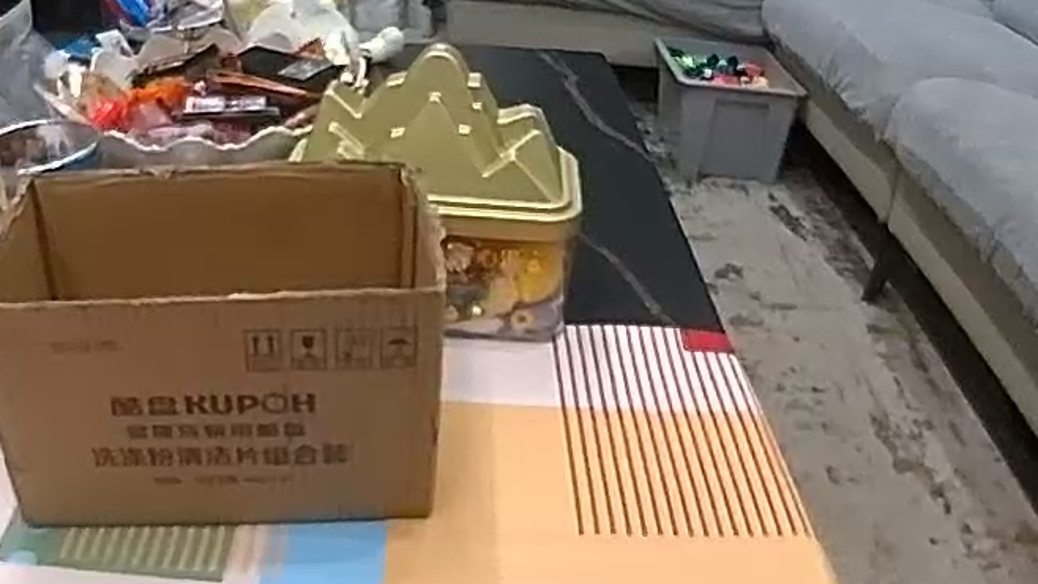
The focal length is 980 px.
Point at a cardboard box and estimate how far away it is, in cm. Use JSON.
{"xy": [190, 344], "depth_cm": 45.6}
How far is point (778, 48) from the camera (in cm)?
191.9
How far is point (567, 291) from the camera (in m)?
0.75
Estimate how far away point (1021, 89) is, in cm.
130.8
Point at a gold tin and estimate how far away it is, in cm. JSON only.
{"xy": [496, 174], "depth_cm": 63.7}
